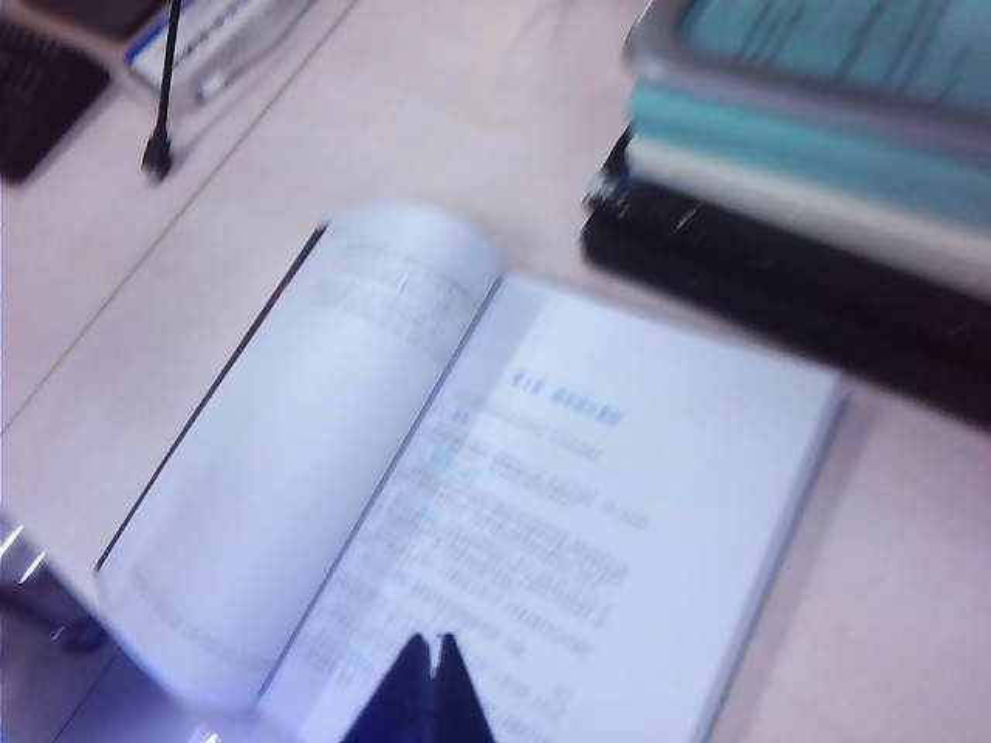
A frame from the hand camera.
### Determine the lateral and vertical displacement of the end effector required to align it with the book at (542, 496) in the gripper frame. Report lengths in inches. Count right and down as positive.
+0.9, +5.8

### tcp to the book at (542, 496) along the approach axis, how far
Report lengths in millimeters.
195

